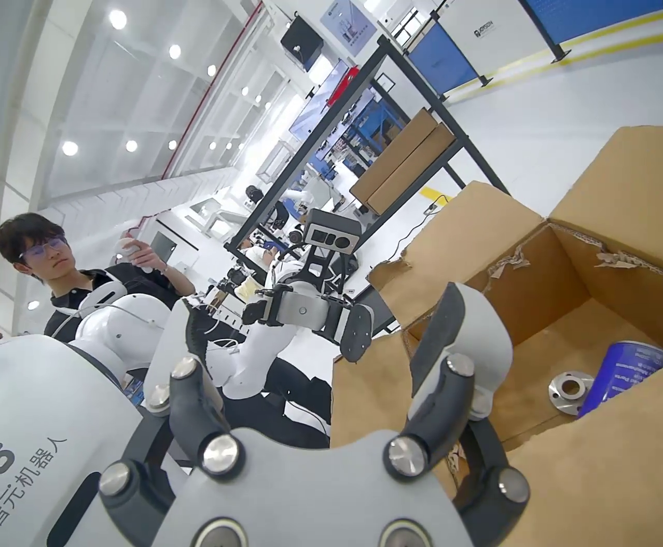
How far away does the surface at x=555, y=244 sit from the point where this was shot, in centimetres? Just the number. 30.7
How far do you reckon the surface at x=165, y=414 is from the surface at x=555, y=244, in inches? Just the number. 16.2
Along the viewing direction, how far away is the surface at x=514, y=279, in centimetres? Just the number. 33.1
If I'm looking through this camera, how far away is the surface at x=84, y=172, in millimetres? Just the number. 3579
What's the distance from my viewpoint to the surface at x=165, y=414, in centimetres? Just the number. 7.5
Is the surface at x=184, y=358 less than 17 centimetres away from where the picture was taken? yep
